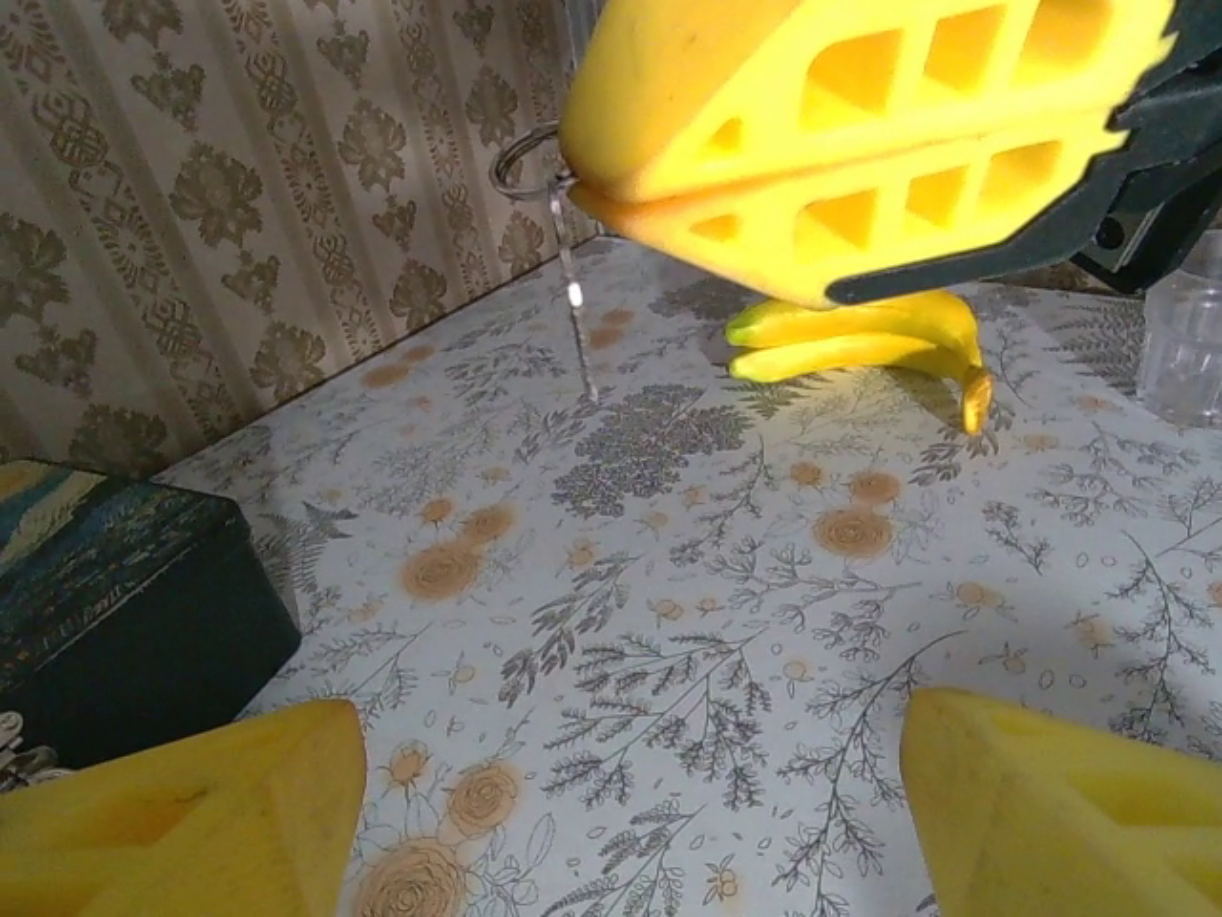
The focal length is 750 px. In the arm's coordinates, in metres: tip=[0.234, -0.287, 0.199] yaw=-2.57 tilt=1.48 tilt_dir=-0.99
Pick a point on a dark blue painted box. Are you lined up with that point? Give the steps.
Dark blue painted box: at (146, 625)
Going straight down, the gripper lands: below the image
Offset right in the image ≈ -0.206 m
Offset up in the image ≈ 0.153 m
Image right, in the arm's axes = (cos(yaw), sin(yaw)) = (cos(-2.57), sin(-2.57)) = (-0.841, -0.541)
Image up, in the arm's axes = (-sin(yaw), cos(yaw)) = (0.541, -0.841)
Move = offset right × image right + offset up × image up = -0.206 × (-0.841, -0.541) + 0.153 × (0.541, -0.841) = (0.256, -0.017) m
Target = tip + move = (0.234, -0.287) + (0.256, -0.017) = (0.490, -0.304) m
Length of the move = √(0.256² + (-0.017)²) = 0.257 m
Lined up (within 0.02 m)? 0.257 ≥ 0.02, so no
